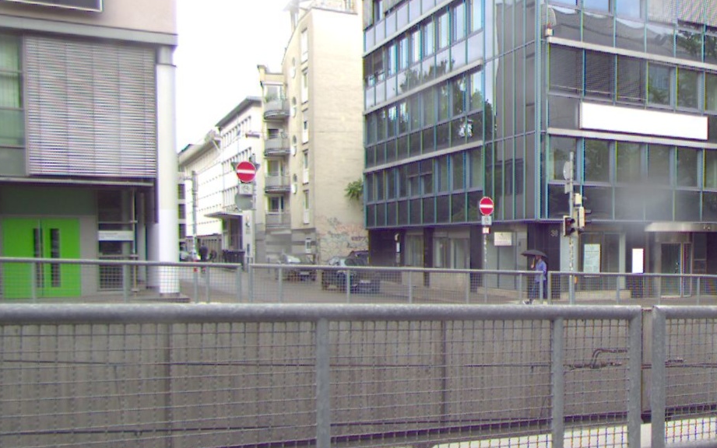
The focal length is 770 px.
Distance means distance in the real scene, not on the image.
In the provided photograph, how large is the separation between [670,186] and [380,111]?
16.6 meters

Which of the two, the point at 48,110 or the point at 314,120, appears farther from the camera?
the point at 314,120

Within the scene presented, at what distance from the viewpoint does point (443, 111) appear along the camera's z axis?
109 feet

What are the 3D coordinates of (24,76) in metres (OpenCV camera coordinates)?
(-8.22, -3.53, 21.45)

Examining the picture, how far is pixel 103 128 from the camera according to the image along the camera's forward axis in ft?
72.1

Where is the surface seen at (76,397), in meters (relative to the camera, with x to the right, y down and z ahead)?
(-3.39, 2.06, 10.07)

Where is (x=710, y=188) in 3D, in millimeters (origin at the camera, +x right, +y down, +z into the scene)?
(14461, -1461, 29860)

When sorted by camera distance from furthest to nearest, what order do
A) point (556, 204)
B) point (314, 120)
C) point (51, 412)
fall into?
1. point (314, 120)
2. point (556, 204)
3. point (51, 412)

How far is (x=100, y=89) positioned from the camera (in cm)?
2196

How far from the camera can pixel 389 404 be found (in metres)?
11.4

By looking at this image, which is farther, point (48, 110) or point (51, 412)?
point (48, 110)

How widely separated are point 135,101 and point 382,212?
65.4 feet

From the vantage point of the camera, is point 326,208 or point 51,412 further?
point 326,208

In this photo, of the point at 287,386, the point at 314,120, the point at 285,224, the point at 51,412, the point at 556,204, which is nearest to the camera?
the point at 51,412

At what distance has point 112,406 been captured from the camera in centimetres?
1021

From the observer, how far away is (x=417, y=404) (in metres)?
11.6

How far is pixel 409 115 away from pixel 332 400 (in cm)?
2800

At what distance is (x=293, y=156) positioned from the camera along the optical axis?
59.1 meters

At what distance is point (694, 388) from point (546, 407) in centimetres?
334

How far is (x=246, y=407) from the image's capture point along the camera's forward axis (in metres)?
10.7

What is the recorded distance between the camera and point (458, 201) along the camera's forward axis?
26.2 meters

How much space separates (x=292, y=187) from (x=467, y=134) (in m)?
29.3

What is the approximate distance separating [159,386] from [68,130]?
1306cm
